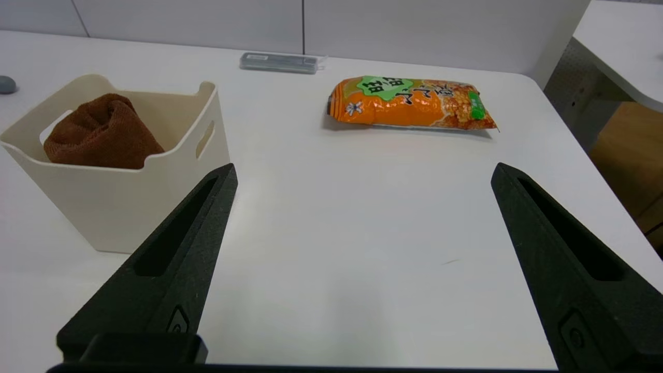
[request] Pick the farther one: the spot at (x=560, y=339) or the spot at (x=646, y=202).
[reply] the spot at (x=646, y=202)
[request] Which has the lower depth value, the spot at (x=59, y=33) or the spot at (x=223, y=188)?
[reply] the spot at (x=223, y=188)
[request] What's the distance to the spot at (x=462, y=231) from the camera position? Say it as you would aloud.
[reply] thirty-three centimetres
